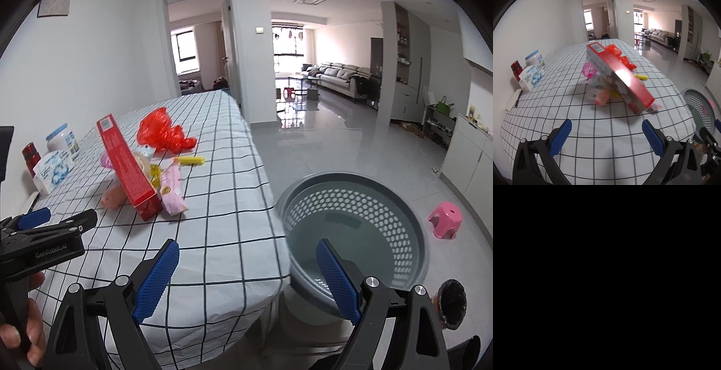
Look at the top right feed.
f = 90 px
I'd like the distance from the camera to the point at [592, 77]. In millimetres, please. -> Somewhere near 276 mm.
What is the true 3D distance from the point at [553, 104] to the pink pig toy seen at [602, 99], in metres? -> Close to 0.171 m.
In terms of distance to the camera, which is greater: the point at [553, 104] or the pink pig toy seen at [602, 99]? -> The point at [553, 104] lies farther out.
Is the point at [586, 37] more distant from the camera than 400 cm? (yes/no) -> No
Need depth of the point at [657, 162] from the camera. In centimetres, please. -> It's about 11.3 cm away.
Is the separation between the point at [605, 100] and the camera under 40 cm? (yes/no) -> Yes
